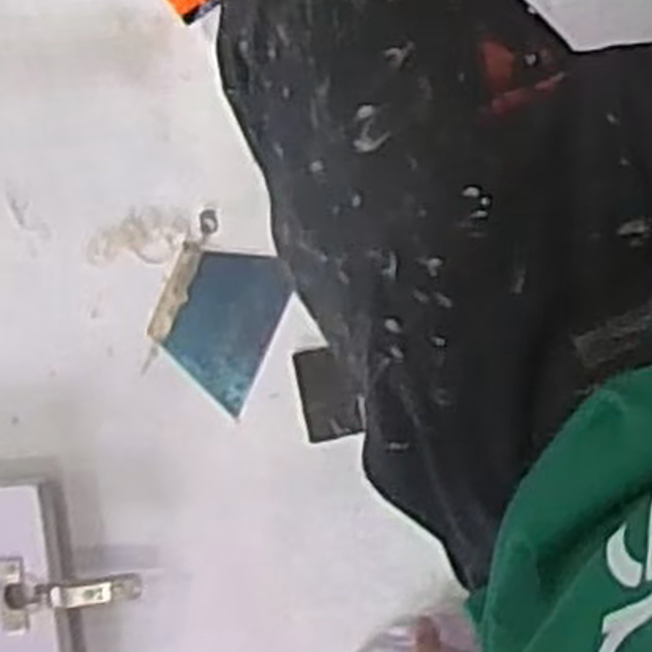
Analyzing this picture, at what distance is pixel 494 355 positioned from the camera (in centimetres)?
56.3

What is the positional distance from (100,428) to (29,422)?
0.212 ft

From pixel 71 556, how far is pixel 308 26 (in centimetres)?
57.2

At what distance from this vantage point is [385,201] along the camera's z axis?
1.897 ft

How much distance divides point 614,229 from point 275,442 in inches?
17.69

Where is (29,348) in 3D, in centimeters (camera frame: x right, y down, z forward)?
(-24.9, 1.7, 97.7)

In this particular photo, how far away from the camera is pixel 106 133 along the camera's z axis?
3.071ft

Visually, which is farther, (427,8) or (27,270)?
(27,270)

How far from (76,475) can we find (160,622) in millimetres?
143

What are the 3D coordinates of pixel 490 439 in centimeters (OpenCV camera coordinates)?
(8.3, 5.7, 56.6)

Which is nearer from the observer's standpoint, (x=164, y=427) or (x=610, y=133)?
(x=610, y=133)

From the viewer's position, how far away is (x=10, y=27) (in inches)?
37.41

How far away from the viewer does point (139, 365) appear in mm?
960

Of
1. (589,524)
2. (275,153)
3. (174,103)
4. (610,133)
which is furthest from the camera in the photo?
(174,103)

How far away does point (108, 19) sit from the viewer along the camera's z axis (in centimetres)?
92.7

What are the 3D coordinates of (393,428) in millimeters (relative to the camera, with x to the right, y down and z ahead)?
(36, 53, 592)

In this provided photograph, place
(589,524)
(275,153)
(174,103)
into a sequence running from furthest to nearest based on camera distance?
1. (174,103)
2. (275,153)
3. (589,524)

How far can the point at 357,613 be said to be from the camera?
979 mm

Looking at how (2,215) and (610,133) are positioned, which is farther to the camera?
(2,215)

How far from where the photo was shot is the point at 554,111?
22.36 inches

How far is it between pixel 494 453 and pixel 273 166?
0.21 m

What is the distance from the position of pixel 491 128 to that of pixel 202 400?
458 millimetres

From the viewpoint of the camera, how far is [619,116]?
56.3 cm
